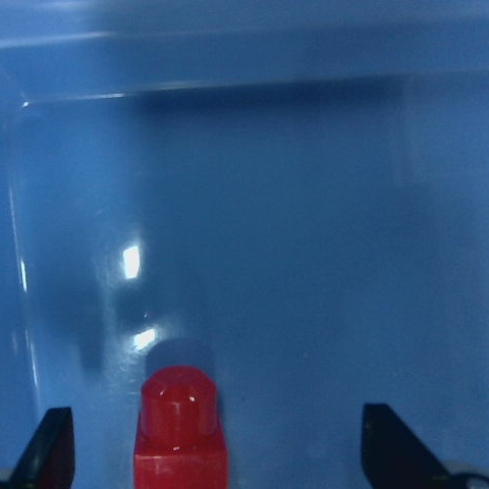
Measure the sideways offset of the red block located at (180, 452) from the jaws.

Close to 1 centimeter to the left.

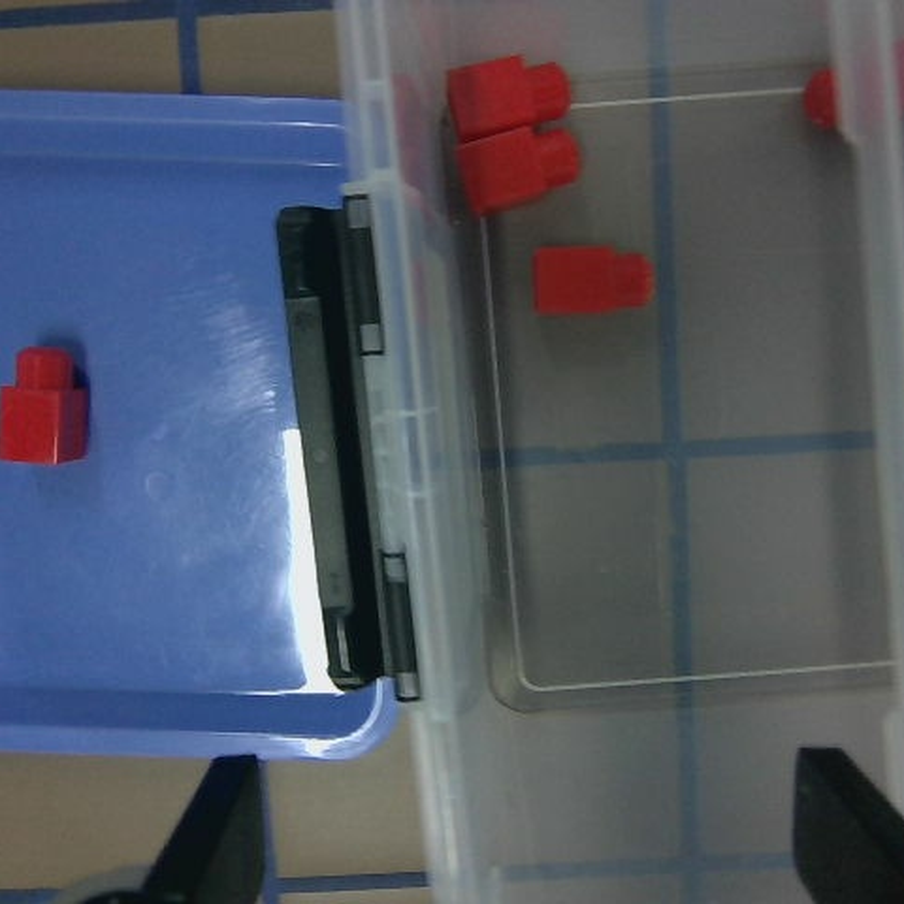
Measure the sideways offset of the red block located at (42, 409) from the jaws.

Close to 22 centimeters to the left.

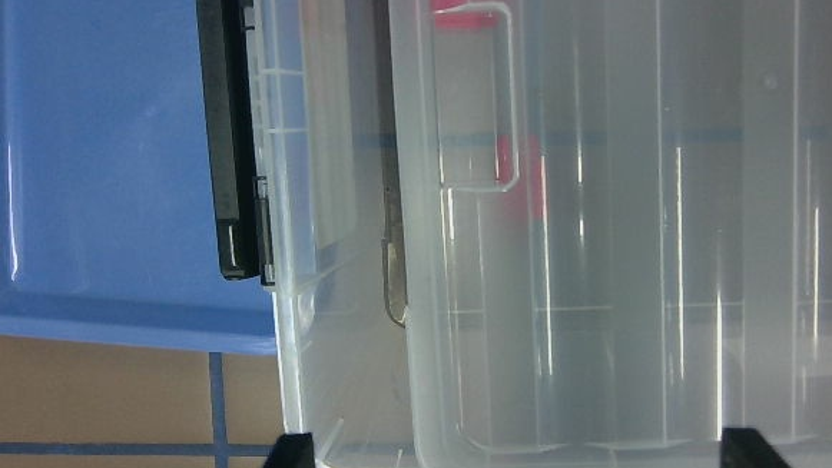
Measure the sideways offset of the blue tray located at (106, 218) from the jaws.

Close to 28 centimeters to the left.

